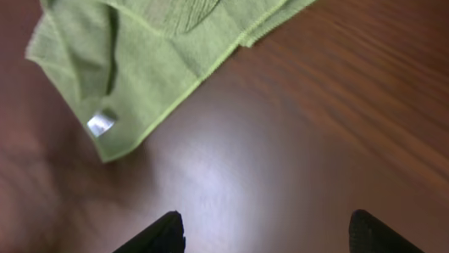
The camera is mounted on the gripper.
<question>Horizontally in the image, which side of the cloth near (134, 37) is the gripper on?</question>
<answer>right</answer>
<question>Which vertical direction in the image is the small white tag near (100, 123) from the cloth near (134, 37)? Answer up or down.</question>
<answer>down</answer>
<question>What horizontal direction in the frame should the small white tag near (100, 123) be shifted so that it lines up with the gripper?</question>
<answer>right</answer>
